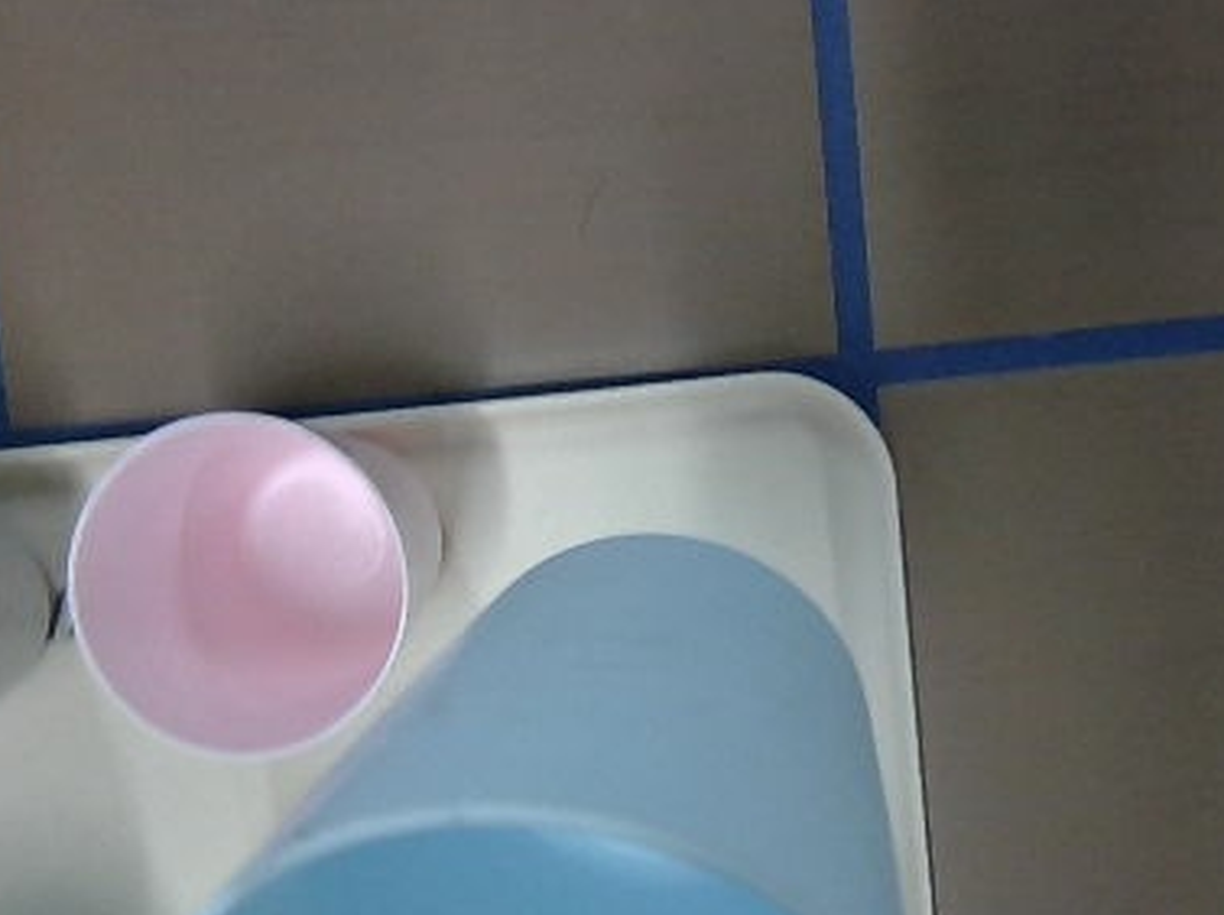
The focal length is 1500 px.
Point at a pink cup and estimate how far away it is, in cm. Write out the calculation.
Pixel: (251, 566)
Opposite edges: (74, 535), (401, 632)
Apparent size = √((401 - 74)² + (632 - 535)²) = 341 px
True size ≈ 8.9 cm
Depth = focal length · true size / apparent size = 1500 · 8.9 / 341 = 39.1 cm
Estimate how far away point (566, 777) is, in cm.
12.4
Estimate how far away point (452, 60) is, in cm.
43.1
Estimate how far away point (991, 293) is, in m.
0.442
